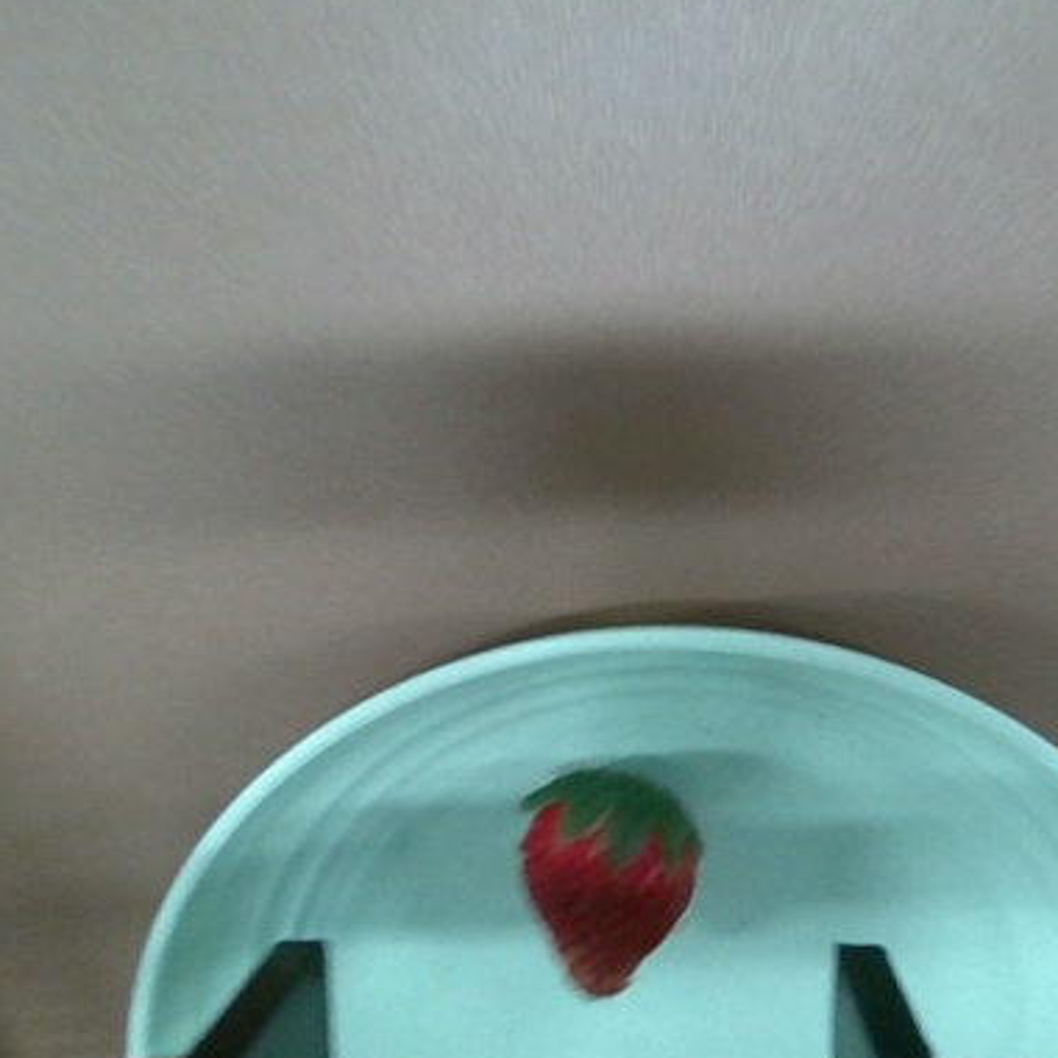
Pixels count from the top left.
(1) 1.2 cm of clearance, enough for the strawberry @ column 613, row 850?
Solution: nope
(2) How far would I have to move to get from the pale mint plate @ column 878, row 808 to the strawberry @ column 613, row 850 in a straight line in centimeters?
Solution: roughly 4.9 cm
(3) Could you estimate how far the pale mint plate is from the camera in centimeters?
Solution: The camera is 19.3 cm from the pale mint plate.
